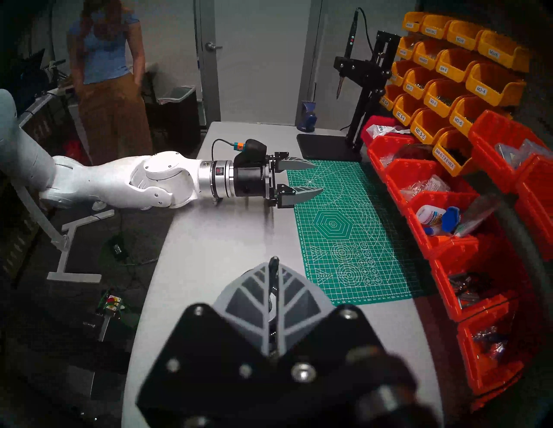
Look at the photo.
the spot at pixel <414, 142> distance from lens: 0.47 m
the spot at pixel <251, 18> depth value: 1.58 m
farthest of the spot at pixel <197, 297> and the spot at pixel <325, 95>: The spot at pixel <325, 95>
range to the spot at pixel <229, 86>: 2.03 m
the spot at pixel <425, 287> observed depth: 0.38 m
